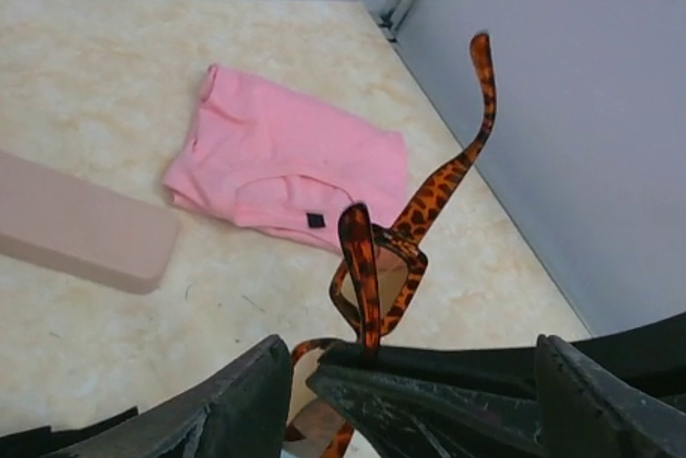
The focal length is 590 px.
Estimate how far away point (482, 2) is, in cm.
77.5
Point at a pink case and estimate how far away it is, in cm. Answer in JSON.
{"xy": [50, 215], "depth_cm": 43.1}
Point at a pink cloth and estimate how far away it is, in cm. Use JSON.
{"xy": [290, 164], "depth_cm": 58.9}
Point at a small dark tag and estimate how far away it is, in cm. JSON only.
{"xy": [314, 221], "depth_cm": 56.8}
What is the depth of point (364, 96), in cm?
72.8
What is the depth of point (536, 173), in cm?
79.2
